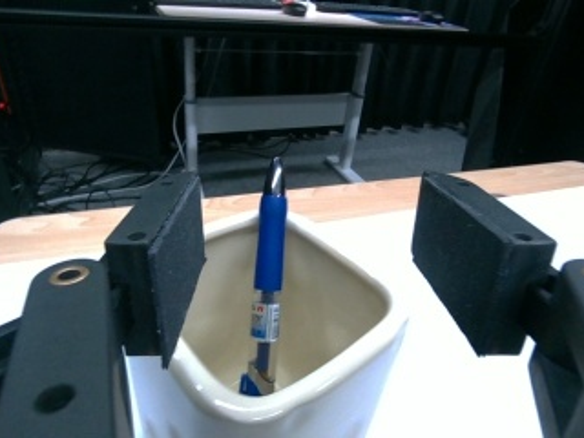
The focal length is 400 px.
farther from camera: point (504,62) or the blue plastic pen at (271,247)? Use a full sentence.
Between the blue plastic pen at (271,247) and point (504,62), the one that lies farther from the camera is point (504,62).

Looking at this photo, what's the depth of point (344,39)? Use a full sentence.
The z-distance from the camera to point (344,39) is 1.090 m.

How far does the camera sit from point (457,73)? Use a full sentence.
The picture puts point (457,73) at a depth of 2.418 m.

